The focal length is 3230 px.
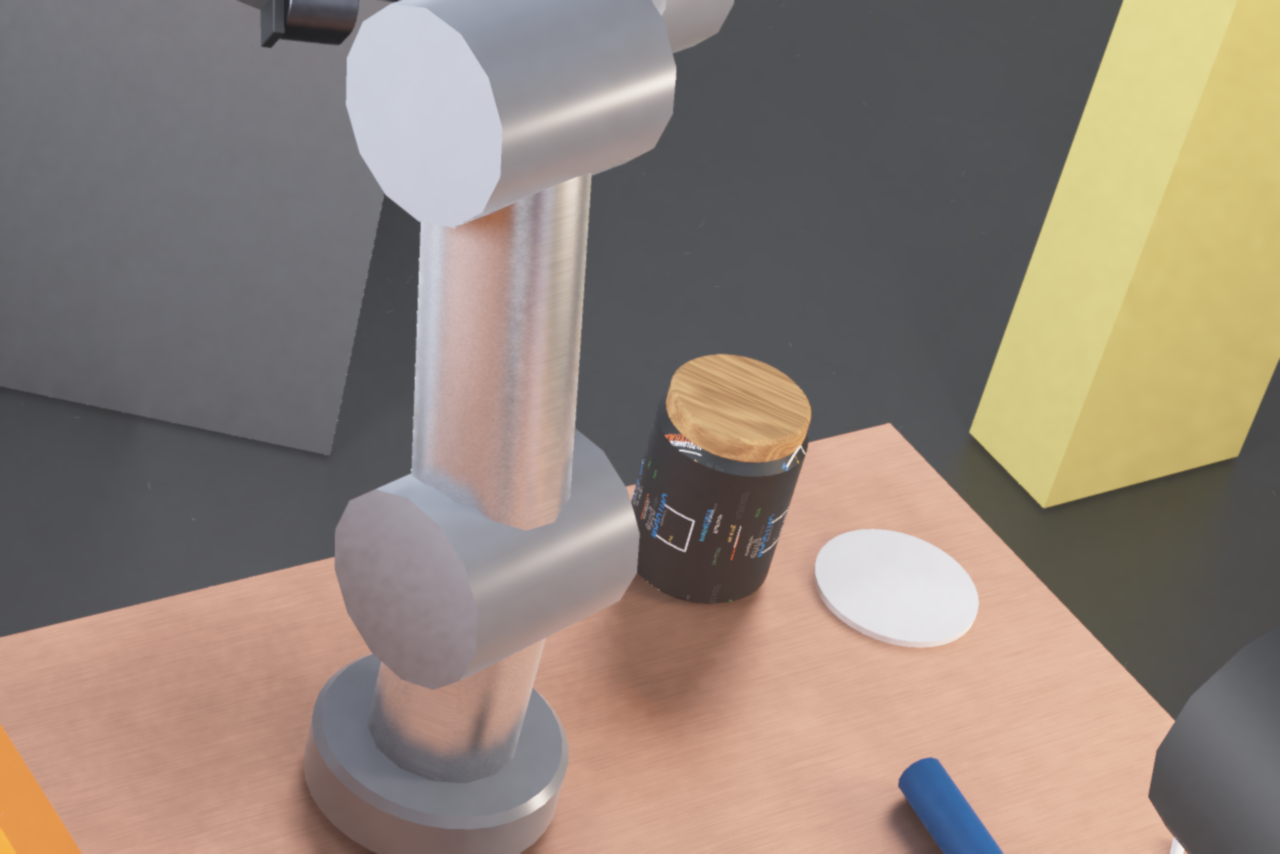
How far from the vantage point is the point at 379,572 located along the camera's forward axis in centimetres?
145.2

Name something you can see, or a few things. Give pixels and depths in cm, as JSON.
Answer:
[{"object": "jar", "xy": [719, 478], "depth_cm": 165.5}]

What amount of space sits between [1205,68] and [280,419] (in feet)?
2.712

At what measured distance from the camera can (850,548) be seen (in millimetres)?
1772

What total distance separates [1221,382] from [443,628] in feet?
5.439

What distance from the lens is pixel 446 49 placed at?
1.307 m

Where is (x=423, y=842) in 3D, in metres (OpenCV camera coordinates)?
(-0.101, 0.193, 1.503)

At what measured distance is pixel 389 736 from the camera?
1.514 meters

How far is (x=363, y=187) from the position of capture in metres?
2.602

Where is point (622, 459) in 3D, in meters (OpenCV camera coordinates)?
(-0.015, 0.029, 2.857)

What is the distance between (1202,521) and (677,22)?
1426 mm

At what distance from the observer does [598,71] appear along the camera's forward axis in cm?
133.6

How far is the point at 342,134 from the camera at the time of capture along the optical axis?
8.442 feet

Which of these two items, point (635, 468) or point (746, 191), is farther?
point (746, 191)

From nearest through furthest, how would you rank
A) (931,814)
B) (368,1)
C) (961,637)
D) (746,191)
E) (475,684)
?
(475,684)
(931,814)
(961,637)
(368,1)
(746,191)

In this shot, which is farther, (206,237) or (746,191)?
(746,191)

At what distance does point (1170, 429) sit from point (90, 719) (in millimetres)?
1611

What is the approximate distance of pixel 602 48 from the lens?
1338 mm
